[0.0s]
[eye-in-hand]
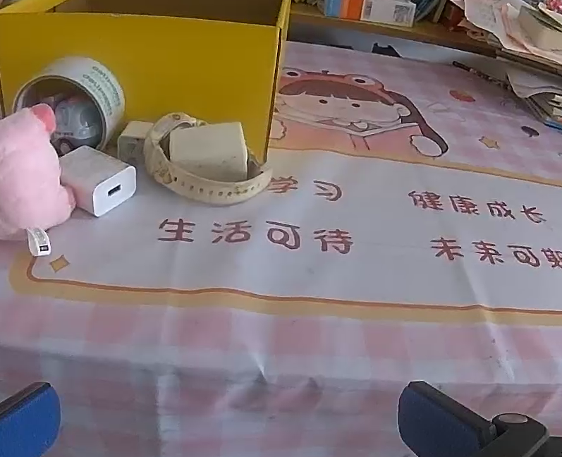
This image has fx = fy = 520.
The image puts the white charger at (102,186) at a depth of thirty-four centimetres.
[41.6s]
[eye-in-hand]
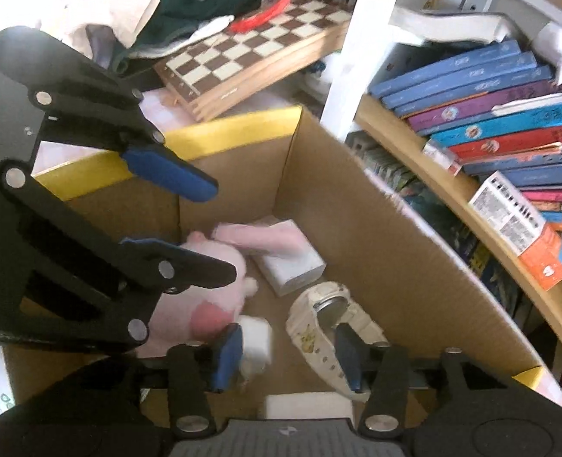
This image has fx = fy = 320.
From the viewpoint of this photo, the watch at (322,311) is twenty centimetres away.
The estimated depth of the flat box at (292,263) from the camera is twenty-five centimetres.
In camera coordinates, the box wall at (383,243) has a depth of twenty centimetres.
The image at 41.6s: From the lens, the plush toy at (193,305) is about fifteen centimetres away.
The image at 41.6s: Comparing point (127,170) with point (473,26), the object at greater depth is point (473,26).
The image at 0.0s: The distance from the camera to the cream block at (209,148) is thirty-seven centimetres.
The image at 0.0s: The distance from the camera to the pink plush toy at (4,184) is twenty-eight centimetres.
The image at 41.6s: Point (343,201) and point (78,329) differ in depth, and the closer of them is point (78,329).
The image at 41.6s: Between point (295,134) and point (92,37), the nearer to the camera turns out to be point (295,134).
